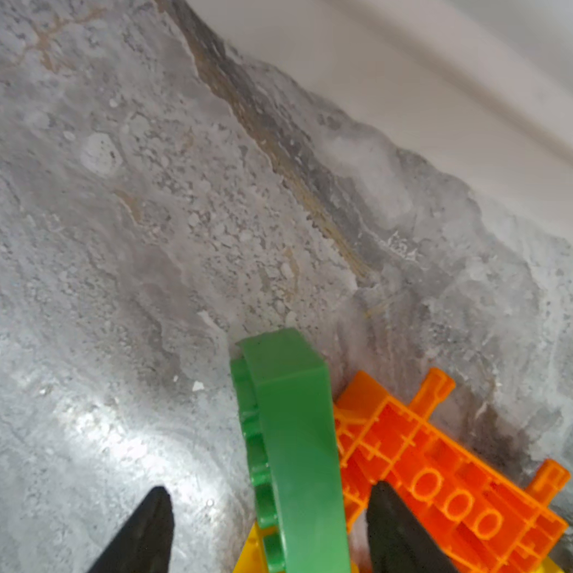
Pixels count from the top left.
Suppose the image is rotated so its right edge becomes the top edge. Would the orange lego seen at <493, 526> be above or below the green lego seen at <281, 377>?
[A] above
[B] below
[A]
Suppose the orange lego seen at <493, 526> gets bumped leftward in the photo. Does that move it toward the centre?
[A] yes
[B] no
[A]
